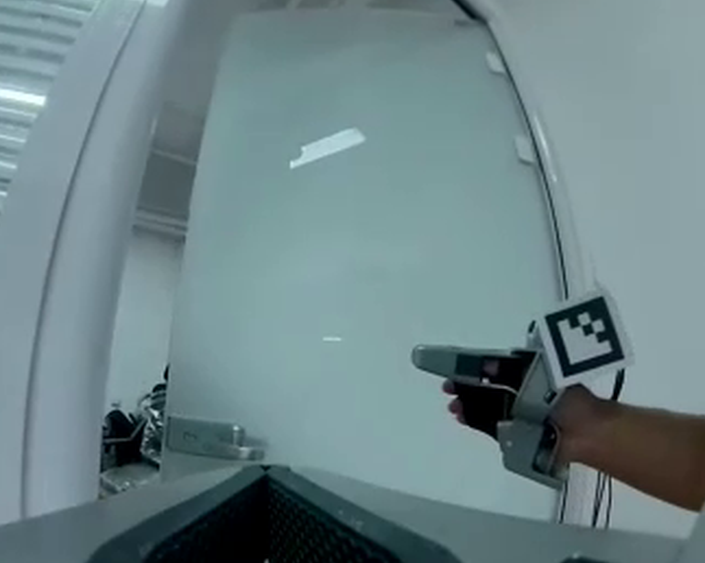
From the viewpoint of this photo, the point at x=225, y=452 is 57.6 cm away.
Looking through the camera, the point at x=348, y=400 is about 65.4 cm away.
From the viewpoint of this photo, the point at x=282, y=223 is 73.5 cm away.
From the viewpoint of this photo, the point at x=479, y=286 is 74.2 cm away.
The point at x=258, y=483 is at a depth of 8.7 cm.
